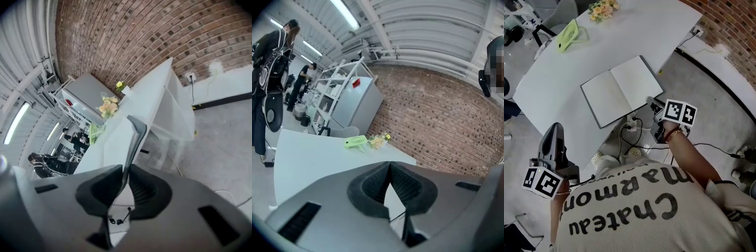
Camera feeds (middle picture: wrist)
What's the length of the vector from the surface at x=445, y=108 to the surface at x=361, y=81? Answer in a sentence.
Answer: Between the surface at x=445, y=108 and the surface at x=361, y=81, the distance is 150.0 cm.
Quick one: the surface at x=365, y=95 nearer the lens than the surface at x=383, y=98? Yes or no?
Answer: Yes.
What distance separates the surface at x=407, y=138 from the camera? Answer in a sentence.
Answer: From where the picture was taken, the surface at x=407, y=138 is about 121.4 cm away.
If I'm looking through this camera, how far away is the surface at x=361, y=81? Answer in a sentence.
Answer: From the lens, the surface at x=361, y=81 is about 109.1 cm away.
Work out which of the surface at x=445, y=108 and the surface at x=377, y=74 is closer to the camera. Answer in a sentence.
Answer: Between the surface at x=377, y=74 and the surface at x=445, y=108, the nearer to the camera turns out to be the surface at x=445, y=108.
